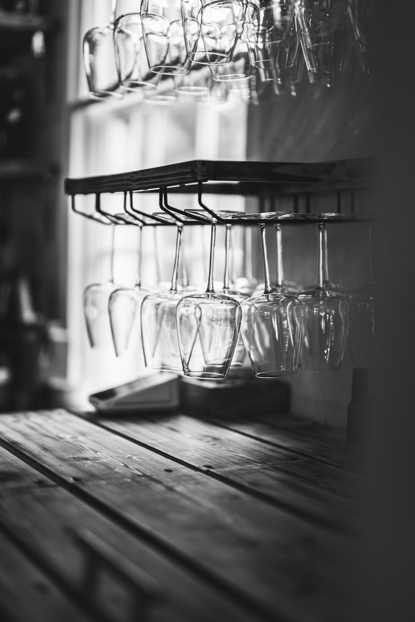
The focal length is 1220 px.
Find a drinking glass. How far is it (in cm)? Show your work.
Location: (208, 327)
Endpoints: (205, 378), (218, 213)
Apparent span = √((218 − 205)² + (378 − 213)²) = 166 px
Actual span ≈ 21.0 cm
Distance from the camera = focal length × actual span / apparent span = 1220 × 21.0 / 166 = 154.3 cm
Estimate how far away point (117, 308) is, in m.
1.761
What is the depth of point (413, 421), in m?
1.200
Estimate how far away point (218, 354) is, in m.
1.554
